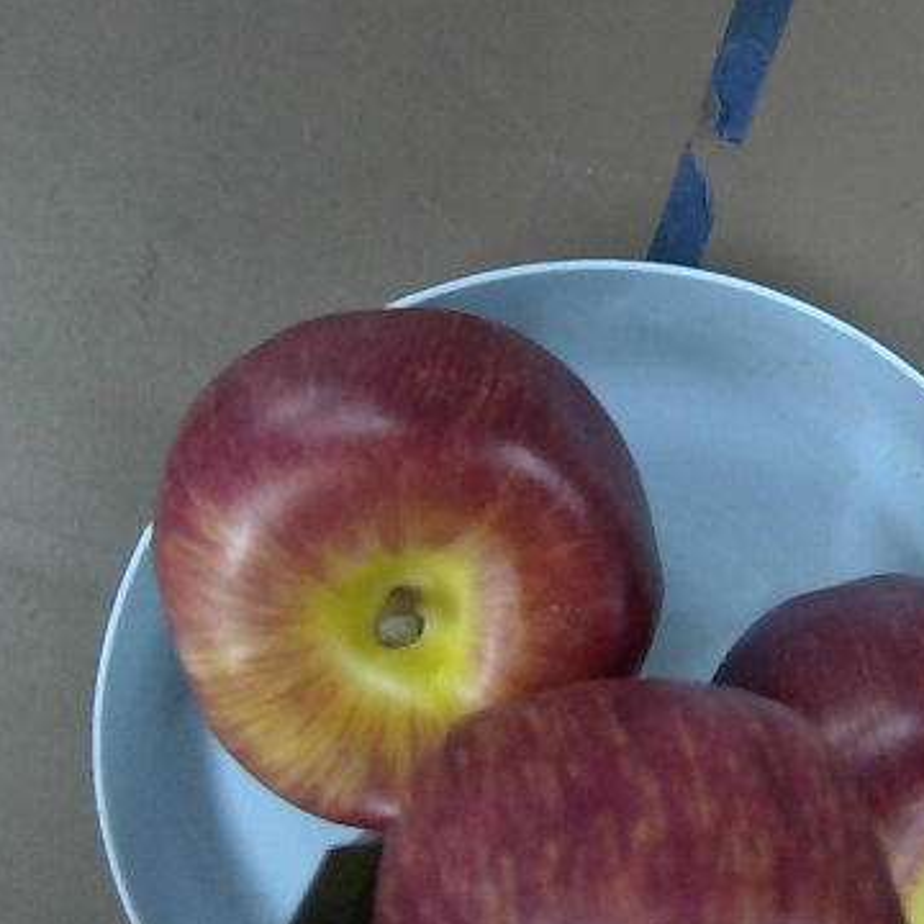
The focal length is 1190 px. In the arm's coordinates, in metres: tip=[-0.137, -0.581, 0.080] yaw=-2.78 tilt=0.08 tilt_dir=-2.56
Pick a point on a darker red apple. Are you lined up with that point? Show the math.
Darker red apple: pixel (637, 866)
Spot straight below the gripper: (667, 699)
Gap right in the picture ~ -0.014 m
Gap up in the picture ~ 0.021 m (measured parallel to the ground, though from here the point appears below the landing spot)
Picture right, in the arm's axes = (cos(yaw), sin(yaw)) = (cos(-2.78), sin(-2.78)) = (-0.935, -0.354)
Picture up, in the arm's axes = (-sin(yaw), cos(yaw)) = (0.354, -0.935)
Move = gap right * picture right + gap up * picture up = -0.014 * (-0.935, -0.354) + 0.021 * (0.354, -0.935) = (0.021, -0.015) m
Target = tip + move = (-0.137, -0.581) + (0.021, -0.015) = (-0.116, -0.596) m
Length of the move = sqrt(0.021**2 + (-0.015)**2) = 0.026 m
Lined up (within 0.02 m)? 0.026 >= 0.02, so no
